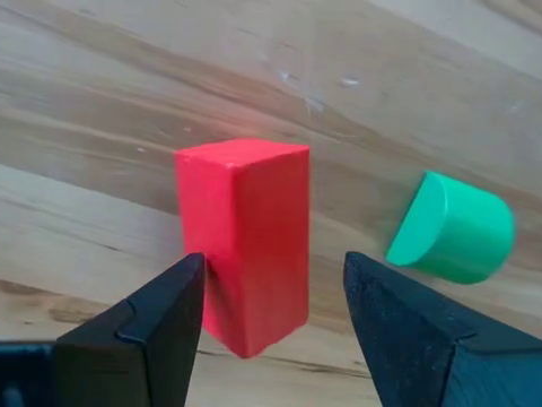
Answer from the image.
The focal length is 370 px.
Between the rounded green block at 454,230 and the red block at 248,254, the one more in the foreground is the red block.
The spot at 81,75 appears at a camera distance of one hundred thirteen millimetres.
distance from the spot at 81,75 to the red block at 248,254 is roughly seventy-nine millimetres
For the spot at 430,126 versus the spot at 8,115, the deeper object is the spot at 430,126.
In this image, the depth of the spot at 490,244 is roughly one hundred thirty-three millimetres.
The spot at 194,198 is at a depth of one hundred nine millimetres.
In this image, the depth of the spot at 241,62 is roughly one hundred twenty millimetres.
The estimated depth of the spot at 264,140 from the camera is one hundred twenty-five millimetres.
